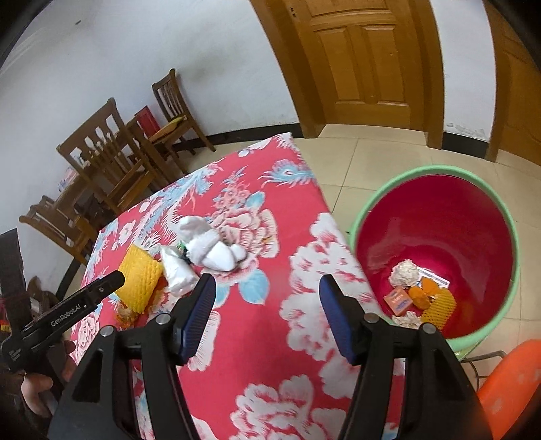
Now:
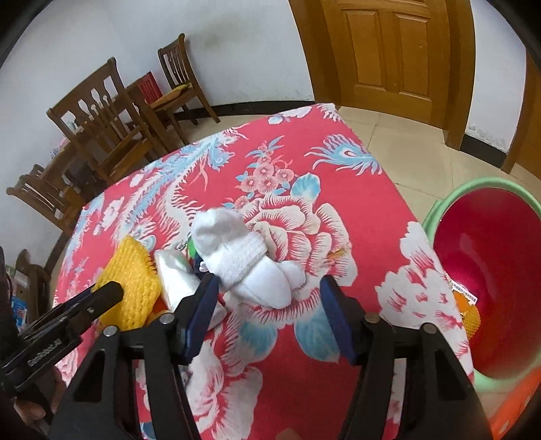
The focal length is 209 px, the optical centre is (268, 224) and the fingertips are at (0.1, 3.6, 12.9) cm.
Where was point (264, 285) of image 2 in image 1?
[218, 257]
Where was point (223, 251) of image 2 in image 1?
[195, 239]
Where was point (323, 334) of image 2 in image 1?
[255, 287]
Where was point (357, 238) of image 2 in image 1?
[282, 228]
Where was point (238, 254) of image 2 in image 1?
[203, 239]
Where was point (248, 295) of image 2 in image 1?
[209, 264]
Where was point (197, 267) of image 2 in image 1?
[185, 255]
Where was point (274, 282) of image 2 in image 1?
[224, 255]
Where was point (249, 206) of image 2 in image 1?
[219, 217]
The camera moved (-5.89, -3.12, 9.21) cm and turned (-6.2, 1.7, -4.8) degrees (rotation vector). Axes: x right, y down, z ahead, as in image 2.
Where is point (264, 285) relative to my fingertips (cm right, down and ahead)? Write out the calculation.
In image 1: (218, 257)
Lens distortion: small
Corrected for the turn = (218, 257) rotated by (6.2, -1.7, 4.8) degrees = (210, 230)
Disparity in y = 230 - 285 = -55 px
Pixels from centre = 230 - 224 = 6 px
Depth = (focal length * move down - pixels from centre * move ahead) / disparity = (209 * (-3.12) - 6 * 9.21) / (-55) = (-652.08 - 55.26) / (-55) = -707.34 / (-55) = 12.9 cm
Right of the camera = (x - centre x) * depth / focal length = (264 - 268) * 12.9 / 209 = -0.2 cm
Down from the camera = (y - centre y) * depth / focal length = (285 - 224) * 12.9 / 209 = 3.8 cm
From the fingertips = (right, down, depth) - fingertips = (-0.2, 3.8, 12.9) - (0.1, 3.6, 12.9) = (-0.3, 0.2, 0.0) cm
If I closed now, would that point be between the fingertips? yes
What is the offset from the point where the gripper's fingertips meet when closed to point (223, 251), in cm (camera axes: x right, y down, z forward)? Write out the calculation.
In image 1: (195, 239)
Lens distortion: small
Corrected for the turn = (195, 239) rotated by (6.2, -1.7, 4.8) degrees = (188, 210)
Disparity in y = 210 - 251 = -41 px
Pixels from centre = 210 - 224 = -14 px
Depth = (focal length * move down - pixels from centre * move ahead) / disparity = (209 * (-3.12) - (-14) * 9.21) / (-41) = (-652.08 - (-128.94)) / (-41) = -523.14 / (-41) = 12.8 cm
Right of the camera = (x - centre x) * depth / focal length = (223 - 268) * 12.8 / 209 = -2.8 cm
Down from the camera = (y - centre y) * depth / focal length = (251 - 224) * 12.8 / 209 = 1.7 cm
From the fingertips = (right, down, depth) - fingertips = (-2.8, 1.7, 12.8) - (0.1, 3.6, 12.9) = (-2.9, -1.9, -0.1) cm
If I closed now, would that point be between the fingertips? no
